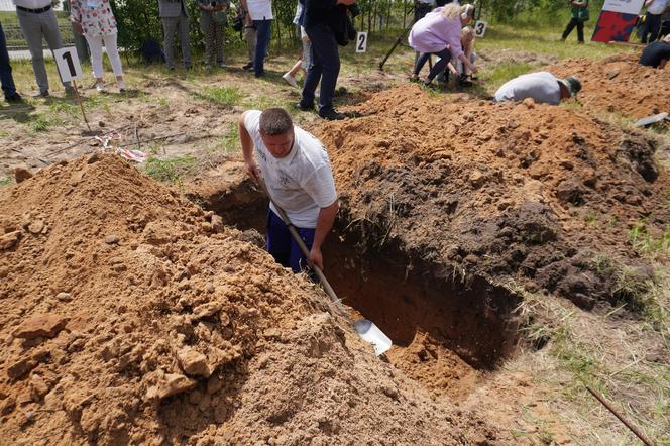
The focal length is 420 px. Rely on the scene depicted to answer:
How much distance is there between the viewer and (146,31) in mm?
9891

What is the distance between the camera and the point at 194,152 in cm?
521

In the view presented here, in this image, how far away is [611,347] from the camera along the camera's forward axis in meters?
2.82

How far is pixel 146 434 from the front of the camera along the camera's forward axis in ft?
5.70

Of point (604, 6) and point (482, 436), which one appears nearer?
point (482, 436)

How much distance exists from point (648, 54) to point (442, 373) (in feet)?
27.5

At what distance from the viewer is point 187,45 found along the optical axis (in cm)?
863

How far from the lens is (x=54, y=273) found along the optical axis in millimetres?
2395

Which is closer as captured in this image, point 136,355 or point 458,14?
point 136,355

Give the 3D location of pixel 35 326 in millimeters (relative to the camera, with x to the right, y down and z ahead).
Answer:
(-1421, 491, 2012)

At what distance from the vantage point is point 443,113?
5.64m

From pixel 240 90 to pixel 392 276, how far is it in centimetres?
523

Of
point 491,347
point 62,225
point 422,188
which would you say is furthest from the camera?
point 422,188

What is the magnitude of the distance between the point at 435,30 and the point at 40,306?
756cm

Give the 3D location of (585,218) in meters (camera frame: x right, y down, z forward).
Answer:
(2.35, -0.04, 3.98)

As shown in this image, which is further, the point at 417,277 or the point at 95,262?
the point at 417,277

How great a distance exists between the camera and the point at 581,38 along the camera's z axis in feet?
44.3

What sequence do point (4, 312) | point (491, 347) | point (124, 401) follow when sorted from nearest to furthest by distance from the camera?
1. point (124, 401)
2. point (4, 312)
3. point (491, 347)

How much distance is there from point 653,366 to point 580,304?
0.60 metres

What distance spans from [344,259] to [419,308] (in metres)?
0.97

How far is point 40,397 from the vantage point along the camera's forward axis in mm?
1843

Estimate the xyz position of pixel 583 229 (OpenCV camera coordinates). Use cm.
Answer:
(220, 6, 375)

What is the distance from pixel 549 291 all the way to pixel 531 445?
1.31m
